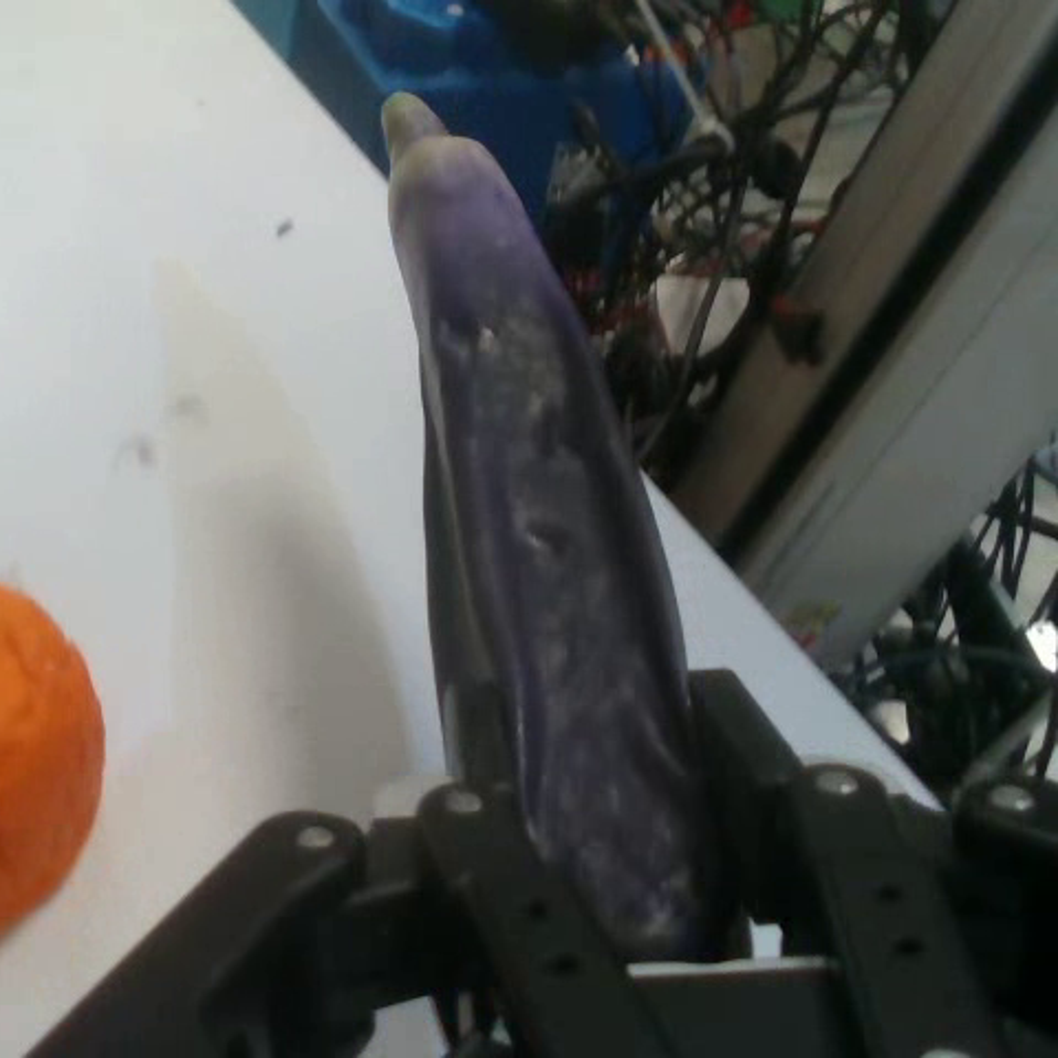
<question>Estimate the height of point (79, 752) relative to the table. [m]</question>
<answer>0.035</answer>
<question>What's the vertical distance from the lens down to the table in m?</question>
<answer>0.246</answer>
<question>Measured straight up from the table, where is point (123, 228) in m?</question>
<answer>0.000</answer>
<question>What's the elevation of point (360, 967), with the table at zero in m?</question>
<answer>0.119</answer>
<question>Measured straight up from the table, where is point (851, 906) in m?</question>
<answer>0.154</answer>
